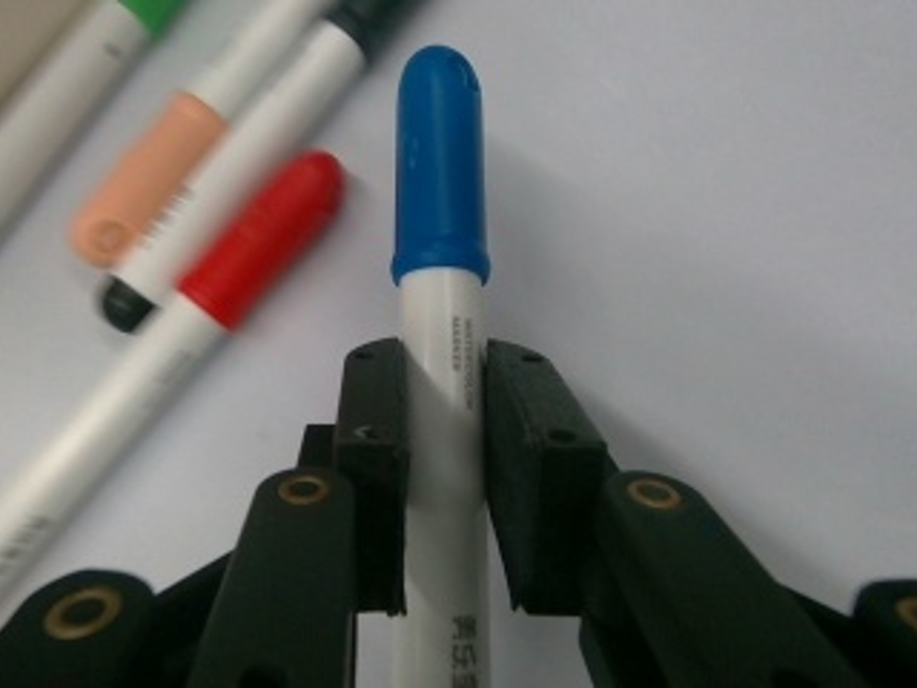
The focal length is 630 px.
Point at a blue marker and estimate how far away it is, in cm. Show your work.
Location: (439, 288)
Endpoints: (408, 366), (482, 366)
Size in pixels = 482 − 408 = 74 px
Physical size ≈ 1.1 cm
Depth = focal length × physical size ÷ size in pixels = 630 × 1.1 ÷ 74 = 9.4 cm
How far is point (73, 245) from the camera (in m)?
0.146
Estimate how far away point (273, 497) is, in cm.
6.8
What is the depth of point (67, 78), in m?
0.161
